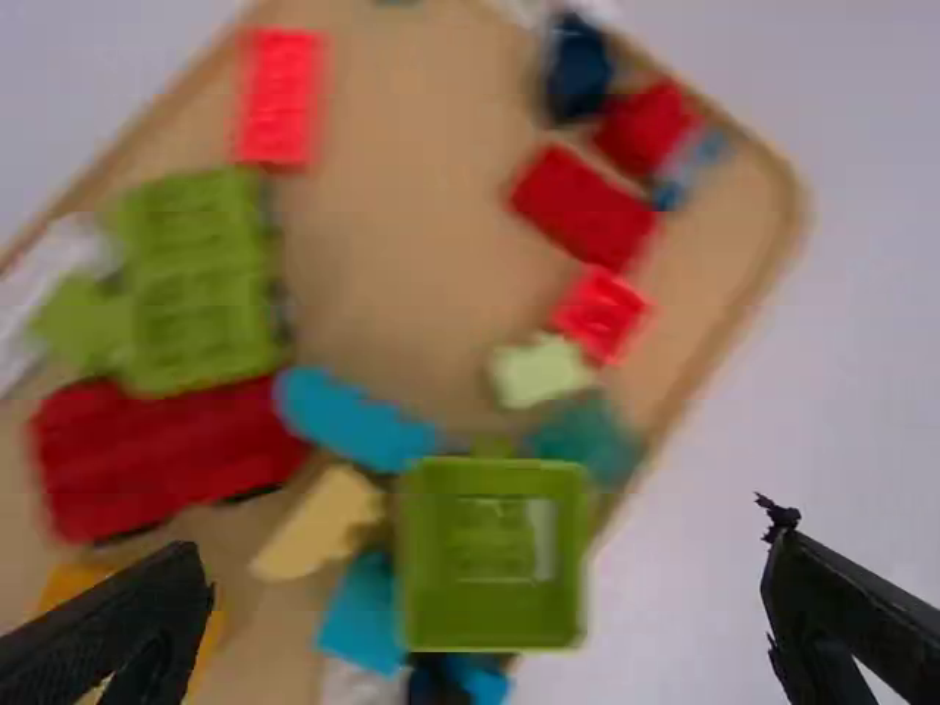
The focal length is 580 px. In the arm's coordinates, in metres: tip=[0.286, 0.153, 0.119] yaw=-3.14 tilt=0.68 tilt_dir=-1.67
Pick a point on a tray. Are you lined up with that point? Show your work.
Tray: at (406, 176)
Where the gripper would land if lowered vertically: (458, 519)
Gap right in the image: about -0.025 m
Gap up in the image: about 0.152 m
Image right, in the arm's axes = (cos(yaw), sin(yaw)) = (cos(-3.14), sin(-3.14)) = (-1.000, -0.002)
Image up, in the arm's axes = (-sin(yaw), cos(yaw)) = (0.002, -1.000)
Move = gap right * image right + gap up * image up = -0.025 * (-1.000, -0.002) + 0.152 * (0.002, -1.000) = (0.025, -0.152) m
Target = tip + move = (0.286, 0.153) + (0.025, -0.152) = (0.311, 0.001) m
Length of the move = sqrt(0.025^2 + (-0.152)^2) = 0.154 m
Lined up (within 0.02 m)? 0.154 >= 0.02, so no
